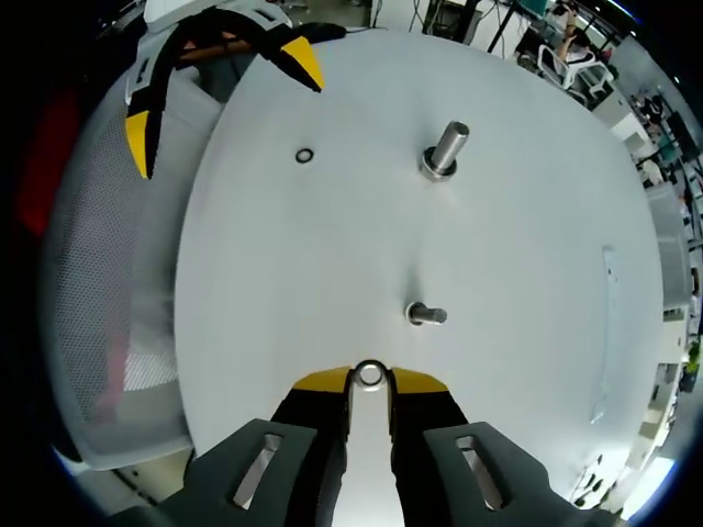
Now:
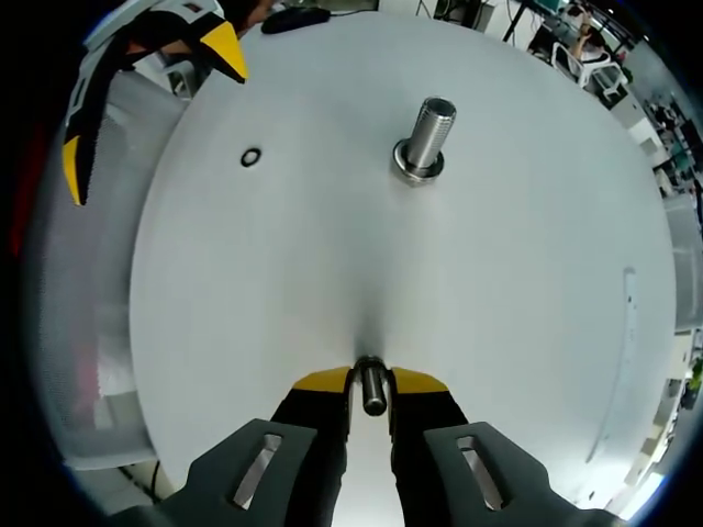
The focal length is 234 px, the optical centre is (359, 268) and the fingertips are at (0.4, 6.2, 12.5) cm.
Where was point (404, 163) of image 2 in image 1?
[429, 164]
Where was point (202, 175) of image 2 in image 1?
[257, 168]
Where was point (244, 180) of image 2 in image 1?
[301, 174]
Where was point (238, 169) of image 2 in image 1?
[294, 166]
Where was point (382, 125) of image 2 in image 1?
[407, 134]
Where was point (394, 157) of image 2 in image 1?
[422, 159]
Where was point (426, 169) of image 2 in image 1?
[444, 170]
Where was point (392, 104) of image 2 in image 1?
[413, 118]
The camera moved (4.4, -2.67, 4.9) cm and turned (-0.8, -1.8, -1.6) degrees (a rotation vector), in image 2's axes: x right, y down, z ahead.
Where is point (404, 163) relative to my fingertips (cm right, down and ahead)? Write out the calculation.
Same point in image 1: (429, 164)
Lens distortion: too large to triangulate
Depth ≈ 14.2 cm
Right of the camera ≈ 3.0 cm
Down from the camera ≈ -7.0 cm
From the fingertips = (right, down, depth) − fingertips = (3.0, -7.0, 14.2) − (0.4, 6.2, 12.5) = (2.6, -13.2, 1.7) cm
Would closing now pinch that exact spot? no
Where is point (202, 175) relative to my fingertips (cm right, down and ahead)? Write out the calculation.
Same point in image 1: (257, 168)
Lens distortion: too large to triangulate
Depth ≈ 16.0 cm
Right of the camera ≈ -13.8 cm
Down from the camera ≈ -8.2 cm
From the fingertips = (right, down, depth) − fingertips = (-13.8, -8.2, 16.0) − (0.4, 6.2, 12.5) = (-14.2, -14.4, 3.5) cm
Would closing now pinch that exact spot? no
